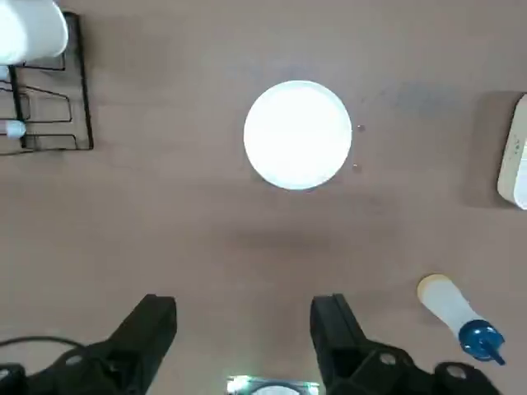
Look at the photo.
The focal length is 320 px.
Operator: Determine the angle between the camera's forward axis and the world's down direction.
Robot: Approx. 13°.
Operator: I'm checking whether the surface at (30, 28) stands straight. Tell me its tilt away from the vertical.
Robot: Approx. 2°.
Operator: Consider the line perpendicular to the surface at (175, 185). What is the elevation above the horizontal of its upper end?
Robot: Approx. 90°.
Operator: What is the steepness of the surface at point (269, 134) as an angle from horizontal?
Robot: Approx. 4°.
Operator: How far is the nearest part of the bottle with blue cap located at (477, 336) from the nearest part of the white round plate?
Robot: Approx. 27.2 cm.
